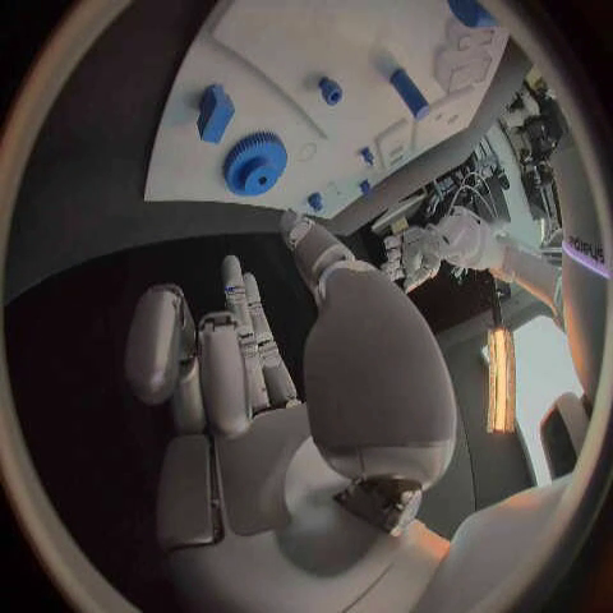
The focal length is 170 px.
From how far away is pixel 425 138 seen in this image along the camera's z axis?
0.198 m

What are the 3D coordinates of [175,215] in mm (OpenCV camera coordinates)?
(-133, -78, 145)

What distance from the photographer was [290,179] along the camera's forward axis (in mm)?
196

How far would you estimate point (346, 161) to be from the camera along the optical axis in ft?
0.687

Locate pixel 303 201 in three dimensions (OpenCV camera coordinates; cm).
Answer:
(0.4, -13.7, 26.3)

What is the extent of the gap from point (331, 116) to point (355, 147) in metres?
0.078

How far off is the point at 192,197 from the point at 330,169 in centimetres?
18.0

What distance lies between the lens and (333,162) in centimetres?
20.2

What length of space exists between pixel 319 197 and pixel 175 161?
0.703ft

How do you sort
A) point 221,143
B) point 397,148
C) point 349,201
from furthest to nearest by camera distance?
point 349,201
point 397,148
point 221,143

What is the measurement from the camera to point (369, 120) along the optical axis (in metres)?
0.143

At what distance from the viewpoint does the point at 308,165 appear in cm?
18.5

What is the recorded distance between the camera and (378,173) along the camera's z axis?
0.282 meters

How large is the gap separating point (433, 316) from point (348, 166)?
3.059 m

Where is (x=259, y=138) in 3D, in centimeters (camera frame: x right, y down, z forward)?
(-3.3, -10.9, 11.2)

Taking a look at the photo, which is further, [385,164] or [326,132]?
[385,164]

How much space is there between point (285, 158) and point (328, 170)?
0.102 m

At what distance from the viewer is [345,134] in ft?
0.513

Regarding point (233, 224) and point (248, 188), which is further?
point (233, 224)

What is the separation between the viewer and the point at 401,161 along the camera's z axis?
257 mm

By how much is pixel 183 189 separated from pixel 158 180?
0.086ft

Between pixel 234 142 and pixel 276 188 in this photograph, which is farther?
pixel 276 188

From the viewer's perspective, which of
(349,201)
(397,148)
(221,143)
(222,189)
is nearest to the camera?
(221,143)
